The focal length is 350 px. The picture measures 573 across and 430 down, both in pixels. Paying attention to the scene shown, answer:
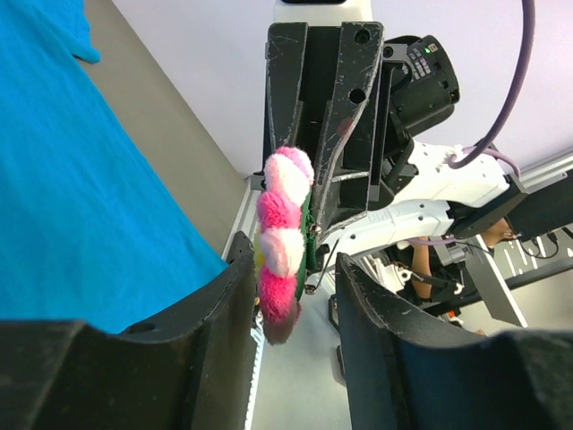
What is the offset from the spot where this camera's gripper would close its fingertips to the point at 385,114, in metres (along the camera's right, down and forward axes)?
(0.054, -0.078, 0.054)

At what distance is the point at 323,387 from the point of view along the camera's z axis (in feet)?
2.124

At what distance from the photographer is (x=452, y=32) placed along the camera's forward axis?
60.9 cm

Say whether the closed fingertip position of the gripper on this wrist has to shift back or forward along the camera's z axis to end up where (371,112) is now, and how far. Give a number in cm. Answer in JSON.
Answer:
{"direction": "forward", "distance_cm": 4.0}

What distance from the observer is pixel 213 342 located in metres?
0.073

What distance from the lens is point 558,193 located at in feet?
2.764

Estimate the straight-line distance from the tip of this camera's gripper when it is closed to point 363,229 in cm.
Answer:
34.9

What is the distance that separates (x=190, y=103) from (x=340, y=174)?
0.601 meters

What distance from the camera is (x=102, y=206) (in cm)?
37.4

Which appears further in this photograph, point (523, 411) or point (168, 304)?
point (168, 304)

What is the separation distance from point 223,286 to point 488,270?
0.963 m

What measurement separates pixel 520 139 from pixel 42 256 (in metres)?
0.829

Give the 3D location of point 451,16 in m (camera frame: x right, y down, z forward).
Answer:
(0.277, -0.343, 0.595)

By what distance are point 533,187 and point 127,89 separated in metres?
0.929

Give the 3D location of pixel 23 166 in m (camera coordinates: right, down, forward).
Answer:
(-0.242, -0.045, 0.313)

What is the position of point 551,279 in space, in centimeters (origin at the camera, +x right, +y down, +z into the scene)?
(297.9, 73.7, 396.0)

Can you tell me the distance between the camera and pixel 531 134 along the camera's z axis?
71.1 cm

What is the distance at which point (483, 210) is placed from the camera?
0.464 meters

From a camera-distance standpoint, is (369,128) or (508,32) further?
(508,32)

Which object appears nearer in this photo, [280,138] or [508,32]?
[280,138]

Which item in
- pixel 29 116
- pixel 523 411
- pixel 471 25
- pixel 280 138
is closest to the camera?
pixel 523 411

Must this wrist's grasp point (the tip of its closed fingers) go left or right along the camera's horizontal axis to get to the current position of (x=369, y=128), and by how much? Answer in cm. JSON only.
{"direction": "right", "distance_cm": 4.2}

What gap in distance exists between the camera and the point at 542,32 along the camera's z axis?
607 millimetres

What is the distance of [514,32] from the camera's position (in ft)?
1.982

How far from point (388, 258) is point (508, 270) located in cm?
336.0

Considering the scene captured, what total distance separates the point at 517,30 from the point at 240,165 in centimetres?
56.9

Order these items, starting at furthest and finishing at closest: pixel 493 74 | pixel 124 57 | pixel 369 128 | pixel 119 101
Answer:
pixel 493 74
pixel 124 57
pixel 119 101
pixel 369 128
